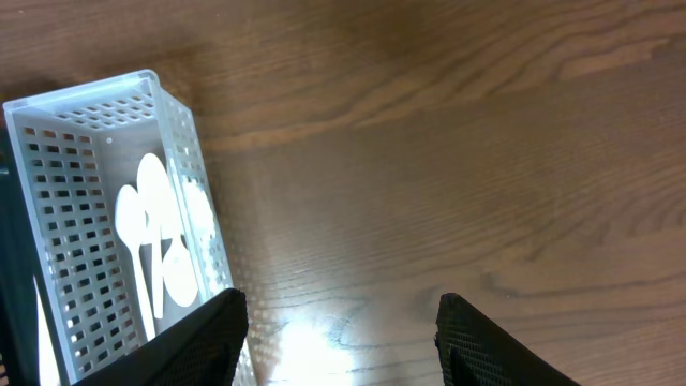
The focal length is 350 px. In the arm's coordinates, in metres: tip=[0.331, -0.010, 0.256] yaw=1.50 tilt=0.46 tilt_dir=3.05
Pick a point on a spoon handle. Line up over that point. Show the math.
Spoon handle: pixel (144, 300)
Going straight down, the gripper lands at: (337, 232)
Offset right in the image ~ -0.198 m
Offset up in the image ~ -0.072 m
Image right, in the arm's axes = (cos(yaw), sin(yaw)) = (cos(1.50), sin(1.50)) = (0.071, 0.997)
Image up, in the arm's axes = (-sin(yaw), cos(yaw)) = (-0.997, 0.071)
Move = offset right * image right + offset up * image up = -0.198 * (0.071, 0.997) + (-0.072) * (-0.997, 0.071) = (0.058, -0.203) m
Target = tip + move = (0.331, -0.010) + (0.058, -0.203) = (0.389, -0.213) m
Distance to move = sqrt(0.058**2 + (-0.203)**2) = 0.211 m
Lined up before moving (within 0.02 m)? 0.211 >= 0.02, so no
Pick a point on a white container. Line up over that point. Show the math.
White container: pixel (87, 128)
Going straight down, the gripper lands at: (337, 232)
Offset right in the image ~ -0.247 m
Offset up in the image ~ 0.102 m
Image right, in the arm's axes = (cos(yaw), sin(yaw)) = (cos(1.50), sin(1.50)) = (0.071, 0.997)
Image up, in the arm's axes = (-sin(yaw), cos(yaw)) = (-0.997, 0.071)
Move = offset right * image right + offset up * image up = -0.247 * (0.071, 0.997) + 0.102 * (-0.997, 0.071) = (-0.119, -0.239) m
Target = tip + move = (0.331, -0.010) + (-0.119, -0.239) = (0.212, -0.249) m
Distance to move = sqrt((-0.119)**2 + (-0.239)**2) = 0.267 m
Lined up before moving (within 0.02 m)? 0.267 >= 0.02, so no
